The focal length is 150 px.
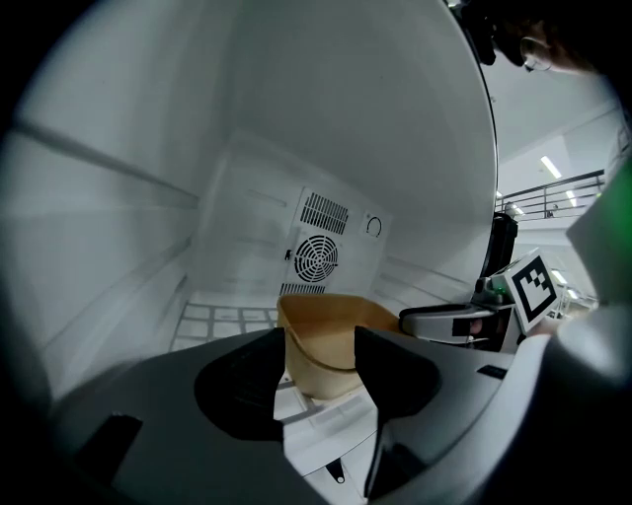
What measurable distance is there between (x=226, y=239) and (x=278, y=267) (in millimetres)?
85

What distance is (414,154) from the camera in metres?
0.114

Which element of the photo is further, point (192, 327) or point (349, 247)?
point (349, 247)

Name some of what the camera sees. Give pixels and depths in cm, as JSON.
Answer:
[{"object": "shallow tan rectangular container", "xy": [325, 321], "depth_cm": 16.1}]

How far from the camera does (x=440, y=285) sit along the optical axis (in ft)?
0.734

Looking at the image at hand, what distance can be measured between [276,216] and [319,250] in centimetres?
8.2

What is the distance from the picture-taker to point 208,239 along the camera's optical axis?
159 millimetres

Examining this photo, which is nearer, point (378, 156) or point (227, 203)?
point (378, 156)

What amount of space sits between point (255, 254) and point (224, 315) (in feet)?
0.292

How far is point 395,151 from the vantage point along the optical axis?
4.80 inches

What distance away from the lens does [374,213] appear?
29.6 cm

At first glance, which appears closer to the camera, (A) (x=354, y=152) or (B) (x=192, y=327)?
(B) (x=192, y=327)

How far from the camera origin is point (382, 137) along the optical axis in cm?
11.0

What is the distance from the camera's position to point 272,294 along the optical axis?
227mm

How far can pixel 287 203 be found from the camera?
20.4 centimetres

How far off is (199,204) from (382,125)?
190 millimetres

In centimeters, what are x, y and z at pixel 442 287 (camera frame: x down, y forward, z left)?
(6.0, 22.0, -22.3)

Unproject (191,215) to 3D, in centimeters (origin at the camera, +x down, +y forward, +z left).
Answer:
(-3.6, 11.1, 11.8)
